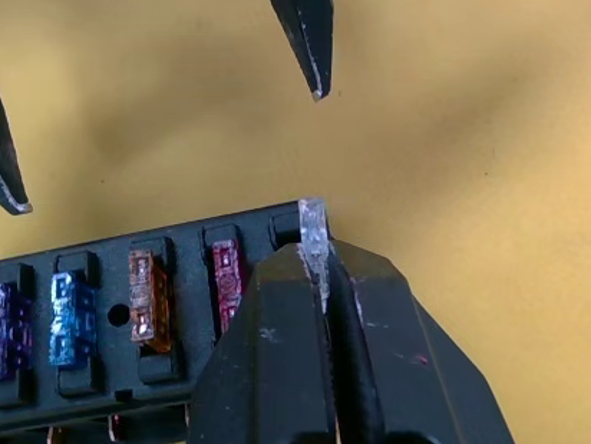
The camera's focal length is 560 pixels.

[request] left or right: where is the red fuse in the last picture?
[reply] left
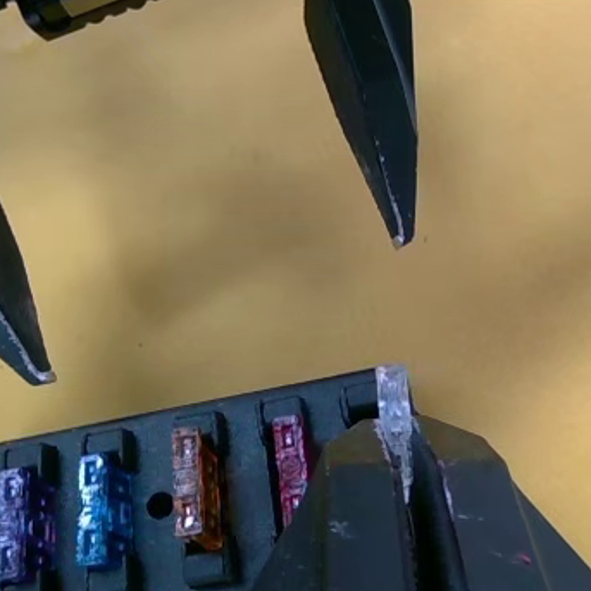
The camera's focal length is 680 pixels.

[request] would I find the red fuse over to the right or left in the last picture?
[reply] left
